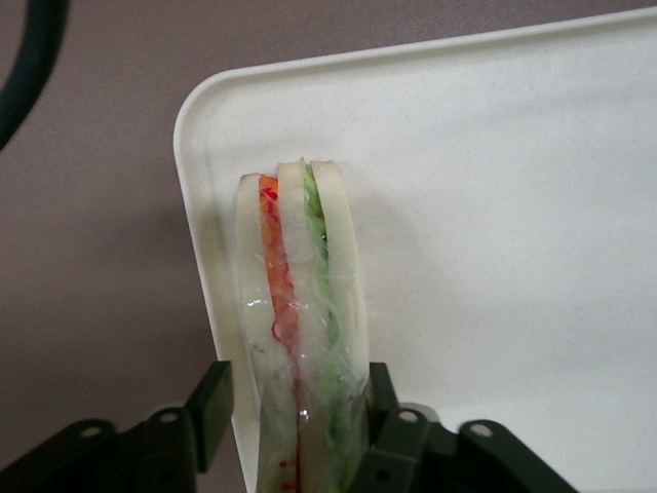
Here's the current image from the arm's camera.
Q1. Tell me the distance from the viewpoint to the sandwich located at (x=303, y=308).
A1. That's 13.9 centimeters.

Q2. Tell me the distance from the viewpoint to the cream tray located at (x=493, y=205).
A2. That's 19.3 centimeters.

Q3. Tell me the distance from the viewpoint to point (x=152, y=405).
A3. That's 23.8 centimeters.

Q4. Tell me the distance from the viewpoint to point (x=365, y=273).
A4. That's 20.6 centimeters.

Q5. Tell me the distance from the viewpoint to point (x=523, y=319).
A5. That's 20.7 centimeters.

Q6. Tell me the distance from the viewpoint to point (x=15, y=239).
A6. That's 21.7 centimeters.

